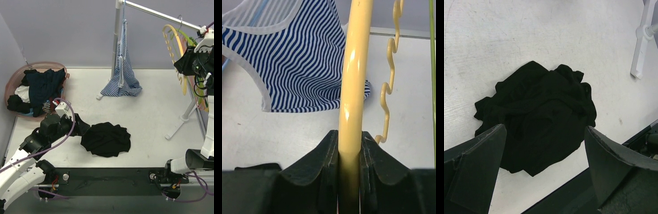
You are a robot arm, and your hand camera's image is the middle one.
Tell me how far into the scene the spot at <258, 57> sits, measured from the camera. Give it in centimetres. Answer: Approx. 36.3cm
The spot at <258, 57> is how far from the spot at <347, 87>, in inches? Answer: Approx. 11.7in
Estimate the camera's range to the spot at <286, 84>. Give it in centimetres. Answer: Approx. 43.9cm
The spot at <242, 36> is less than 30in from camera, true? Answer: Yes
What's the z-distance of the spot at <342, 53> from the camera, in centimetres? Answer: Approx. 52.1cm
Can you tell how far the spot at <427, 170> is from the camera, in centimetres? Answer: Approx. 3.2cm
